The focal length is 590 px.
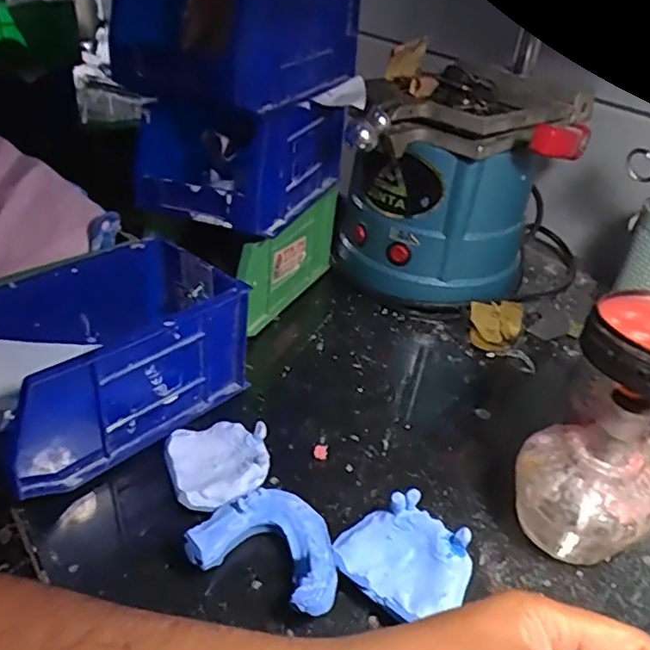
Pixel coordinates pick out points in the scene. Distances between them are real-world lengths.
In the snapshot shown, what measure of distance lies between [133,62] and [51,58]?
504 millimetres

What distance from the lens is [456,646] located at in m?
0.202

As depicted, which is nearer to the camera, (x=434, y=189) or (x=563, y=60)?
(x=434, y=189)

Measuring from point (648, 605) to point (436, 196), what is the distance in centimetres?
31.6

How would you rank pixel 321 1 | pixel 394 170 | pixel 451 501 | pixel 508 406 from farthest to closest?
pixel 394 170 > pixel 508 406 > pixel 321 1 > pixel 451 501

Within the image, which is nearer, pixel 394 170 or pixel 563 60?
pixel 394 170

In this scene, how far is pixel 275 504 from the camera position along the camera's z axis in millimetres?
324

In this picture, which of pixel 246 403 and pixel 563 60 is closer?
pixel 246 403

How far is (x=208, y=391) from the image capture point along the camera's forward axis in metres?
0.400

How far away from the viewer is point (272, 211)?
42.8 centimetres

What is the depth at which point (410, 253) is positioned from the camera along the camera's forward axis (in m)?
0.510

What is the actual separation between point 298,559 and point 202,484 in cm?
7.4

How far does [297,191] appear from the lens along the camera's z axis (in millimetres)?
464

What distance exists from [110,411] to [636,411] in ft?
0.920

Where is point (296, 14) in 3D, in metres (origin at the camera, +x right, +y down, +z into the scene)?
(-0.019, -0.198, 0.382)

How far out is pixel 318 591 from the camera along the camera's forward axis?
27.9 centimetres

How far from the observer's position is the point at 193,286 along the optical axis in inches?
15.82

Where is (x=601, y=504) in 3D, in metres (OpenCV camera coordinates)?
(0.141, 0.092, 0.305)

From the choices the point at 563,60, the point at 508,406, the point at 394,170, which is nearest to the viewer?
the point at 508,406

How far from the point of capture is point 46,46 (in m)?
0.760

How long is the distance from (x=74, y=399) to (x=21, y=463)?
0.043 m

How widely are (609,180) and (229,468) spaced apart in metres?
0.520

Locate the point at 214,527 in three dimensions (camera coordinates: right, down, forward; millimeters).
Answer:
(-59, 108, 307)
